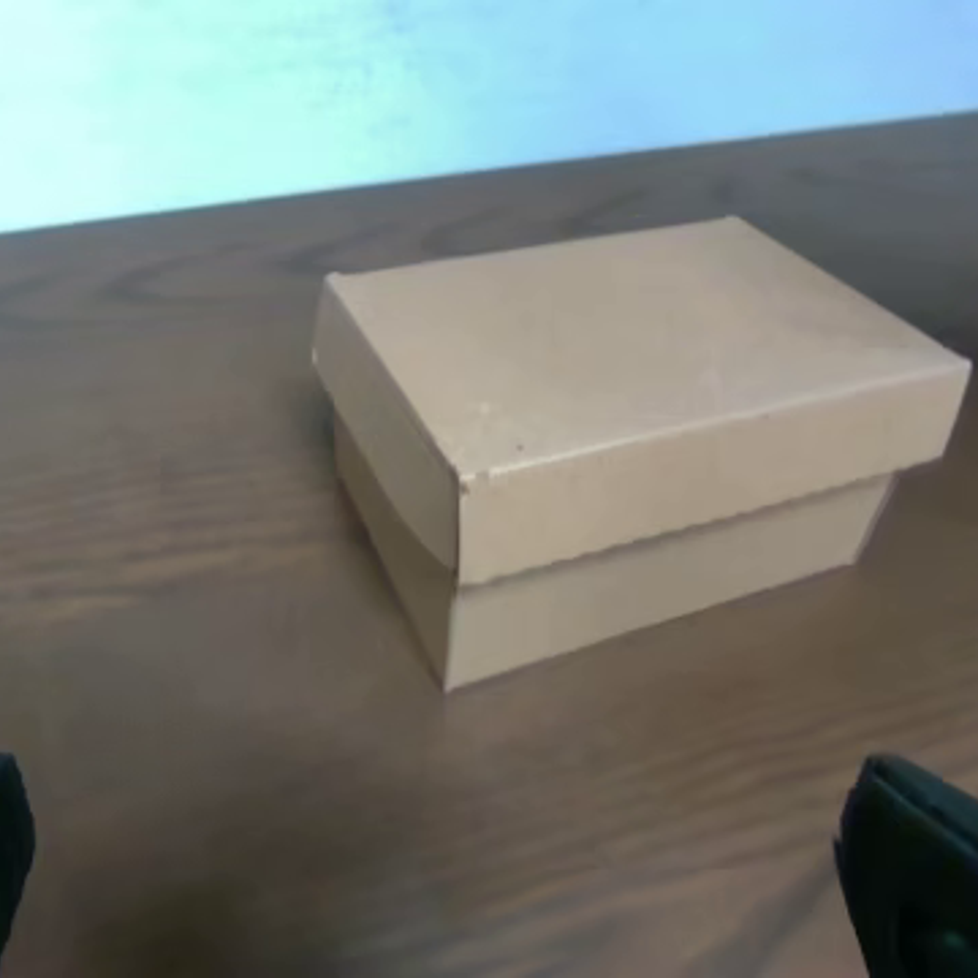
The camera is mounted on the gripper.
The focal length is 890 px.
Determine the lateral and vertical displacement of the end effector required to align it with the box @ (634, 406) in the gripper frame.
It's 6.6cm right and 2.7cm down.
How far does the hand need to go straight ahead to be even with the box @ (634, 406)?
Looks like 19.3cm.
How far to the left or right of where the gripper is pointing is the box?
6.6cm right or so.
